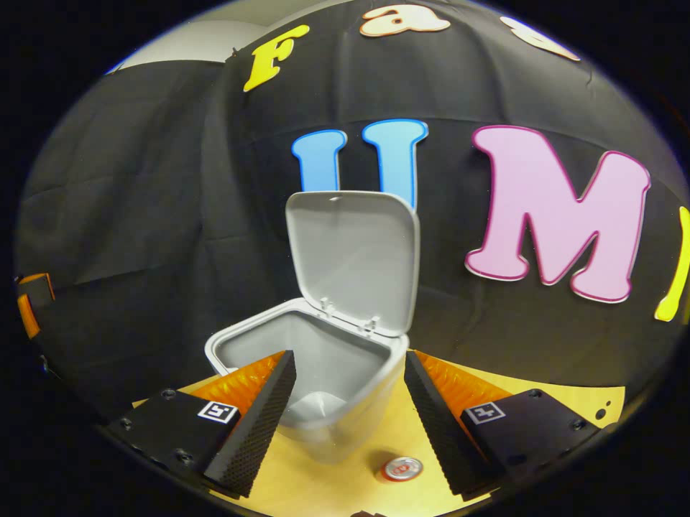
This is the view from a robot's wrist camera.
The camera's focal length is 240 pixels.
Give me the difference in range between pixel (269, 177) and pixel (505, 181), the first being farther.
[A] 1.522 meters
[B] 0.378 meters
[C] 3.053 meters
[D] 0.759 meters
B
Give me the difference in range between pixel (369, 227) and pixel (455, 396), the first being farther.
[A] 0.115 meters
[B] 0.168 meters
B
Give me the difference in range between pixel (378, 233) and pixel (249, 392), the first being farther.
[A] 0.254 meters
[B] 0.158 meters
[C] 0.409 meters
B
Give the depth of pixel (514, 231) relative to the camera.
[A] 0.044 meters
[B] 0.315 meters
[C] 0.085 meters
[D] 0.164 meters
B
